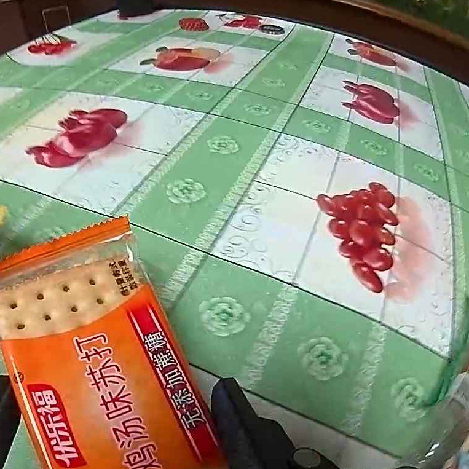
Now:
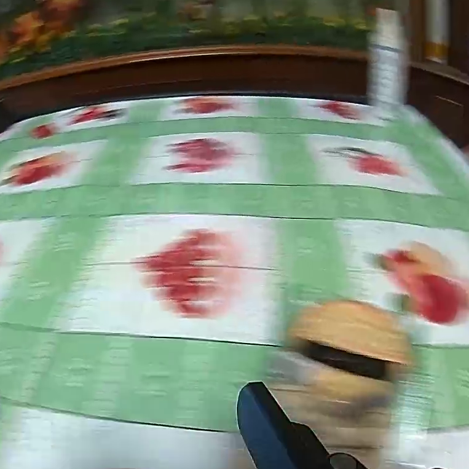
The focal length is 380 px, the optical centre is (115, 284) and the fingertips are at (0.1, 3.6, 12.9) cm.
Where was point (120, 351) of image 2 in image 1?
[277, 304]
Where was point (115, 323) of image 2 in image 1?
[276, 263]
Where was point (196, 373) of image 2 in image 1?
[367, 365]
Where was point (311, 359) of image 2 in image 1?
out of view
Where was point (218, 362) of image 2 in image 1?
[393, 360]
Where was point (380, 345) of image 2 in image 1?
out of view
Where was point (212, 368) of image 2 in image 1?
[387, 365]
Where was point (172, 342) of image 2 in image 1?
[342, 312]
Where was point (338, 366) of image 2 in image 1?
out of view
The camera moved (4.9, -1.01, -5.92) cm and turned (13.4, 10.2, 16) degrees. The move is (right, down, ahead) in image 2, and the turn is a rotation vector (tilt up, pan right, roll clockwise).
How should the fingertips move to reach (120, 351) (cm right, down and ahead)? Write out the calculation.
Same point in image 1: (277, 304)
Lens distortion: too large to triangulate
Estimated depth ≈ 22.8 cm
Right of the camera = (x - centre x) * depth / focal length = (120 - 115) * 22.8 / 380 = 0.3 cm
Down from the camera = (y - centre y) * depth / focal length = (351 - 284) * 22.8 / 380 = 4.0 cm
From the fingertips = (right, down, depth) - fingertips = (0.3, 4.0, 22.8) - (0.1, 3.6, 12.9) = (0.2, 0.4, 9.9) cm
Between the fingers? no
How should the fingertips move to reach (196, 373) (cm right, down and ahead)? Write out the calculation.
Same point in image 1: (367, 365)
Lens distortion: too large to triangulate
Estimated depth ≈ 20.6 cm
Right of the camera ≈ 4.5 cm
Down from the camera ≈ 5.0 cm
From the fingertips = (right, down, depth) - fingertips = (4.5, 5.0, 20.6) - (0.1, 3.6, 12.9) = (4.4, 1.4, 7.7) cm
Between the fingers? no
